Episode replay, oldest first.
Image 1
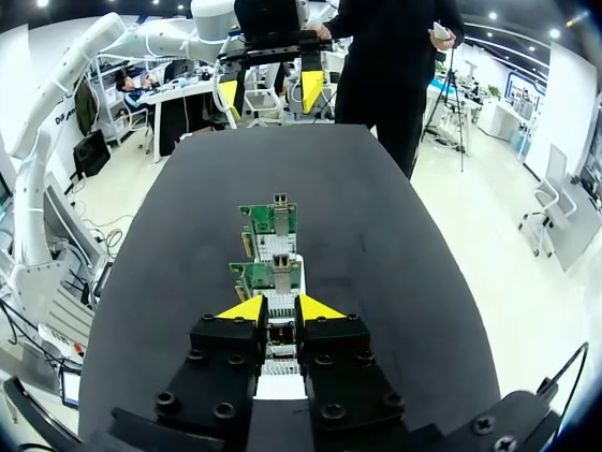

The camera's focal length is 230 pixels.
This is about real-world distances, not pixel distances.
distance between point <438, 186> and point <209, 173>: 198 cm
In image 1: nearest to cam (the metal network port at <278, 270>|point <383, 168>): The metal network port at <278, 270>
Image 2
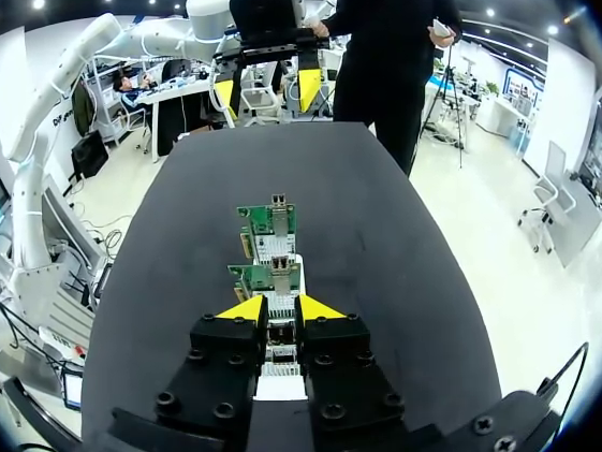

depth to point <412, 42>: 55 cm
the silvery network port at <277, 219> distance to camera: 25 cm
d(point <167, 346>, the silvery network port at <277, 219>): 26 cm
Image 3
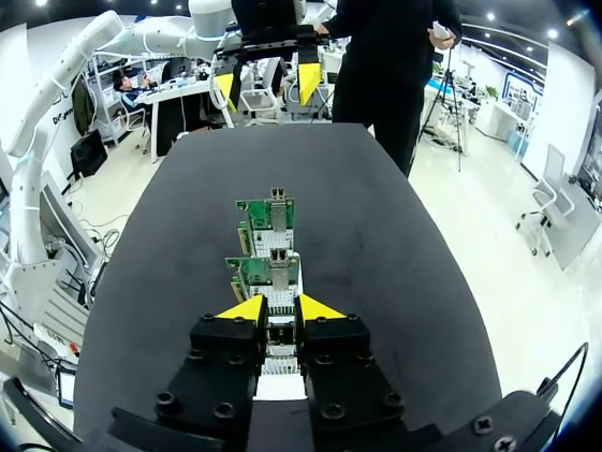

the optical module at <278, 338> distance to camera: 10 cm
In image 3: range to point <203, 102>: 207 cm
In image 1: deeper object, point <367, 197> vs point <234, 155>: Point <234, 155>
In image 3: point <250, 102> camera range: 217 cm
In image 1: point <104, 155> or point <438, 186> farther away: Point <104, 155>
